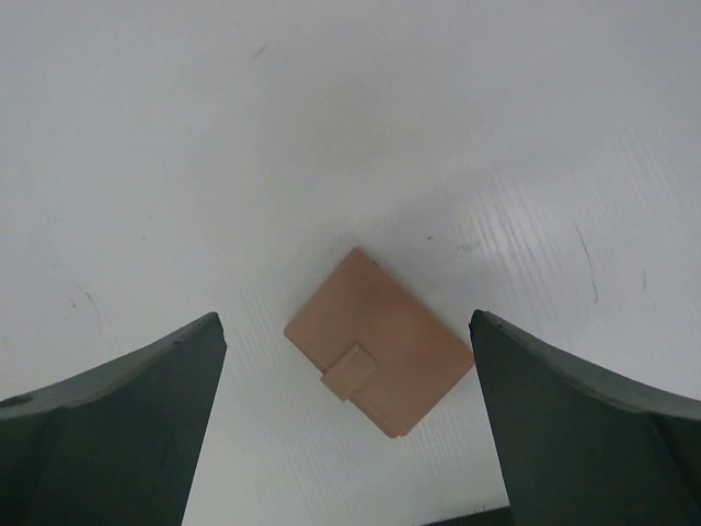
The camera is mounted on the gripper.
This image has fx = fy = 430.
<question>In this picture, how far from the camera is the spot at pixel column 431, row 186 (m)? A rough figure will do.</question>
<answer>0.28 meters</answer>
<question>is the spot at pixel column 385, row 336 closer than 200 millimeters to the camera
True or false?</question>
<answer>false</answer>
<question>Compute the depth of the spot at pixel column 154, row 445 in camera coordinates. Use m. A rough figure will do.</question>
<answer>0.10 meters</answer>
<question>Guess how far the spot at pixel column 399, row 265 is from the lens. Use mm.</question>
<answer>283 millimeters</answer>
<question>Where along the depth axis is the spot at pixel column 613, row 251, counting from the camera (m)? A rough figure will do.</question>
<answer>0.25 meters</answer>
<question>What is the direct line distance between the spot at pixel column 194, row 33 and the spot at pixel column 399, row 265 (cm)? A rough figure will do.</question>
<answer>22 centimeters</answer>
